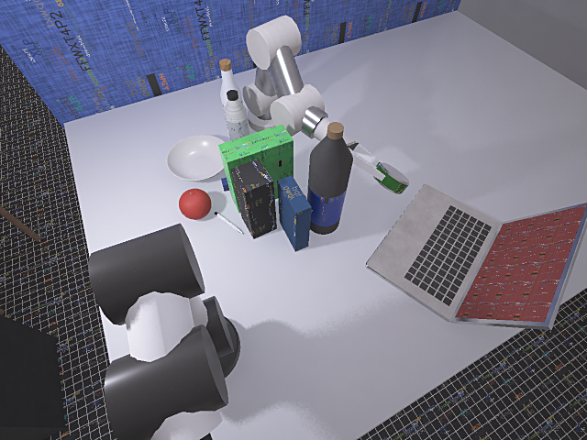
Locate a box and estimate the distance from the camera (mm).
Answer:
(293,213), 676 mm

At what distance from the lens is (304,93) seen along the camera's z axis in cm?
77.8

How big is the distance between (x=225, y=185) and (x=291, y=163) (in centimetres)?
20.4

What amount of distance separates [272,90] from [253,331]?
25.47 inches

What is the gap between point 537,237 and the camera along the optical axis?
696 millimetres

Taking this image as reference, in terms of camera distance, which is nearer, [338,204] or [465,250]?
[338,204]

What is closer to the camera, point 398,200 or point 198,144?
point 398,200

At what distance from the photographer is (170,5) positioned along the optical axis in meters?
0.95

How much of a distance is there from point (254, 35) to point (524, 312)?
0.81 metres

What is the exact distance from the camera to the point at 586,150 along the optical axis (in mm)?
998

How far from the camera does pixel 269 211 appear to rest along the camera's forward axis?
759mm

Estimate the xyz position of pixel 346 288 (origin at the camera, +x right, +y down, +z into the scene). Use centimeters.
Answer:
(12.2, 15.8, 75.2)

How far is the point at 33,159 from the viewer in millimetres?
1965

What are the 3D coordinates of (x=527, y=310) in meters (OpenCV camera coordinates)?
(0.415, 0.160, 0.576)

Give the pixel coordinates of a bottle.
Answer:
(328, 180)

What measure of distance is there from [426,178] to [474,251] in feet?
0.82

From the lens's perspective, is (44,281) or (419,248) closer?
(419,248)

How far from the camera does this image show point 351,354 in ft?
2.21

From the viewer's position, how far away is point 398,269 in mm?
766

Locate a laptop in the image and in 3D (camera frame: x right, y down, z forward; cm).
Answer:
[481, 261], at (44.8, 10.0, 77.5)
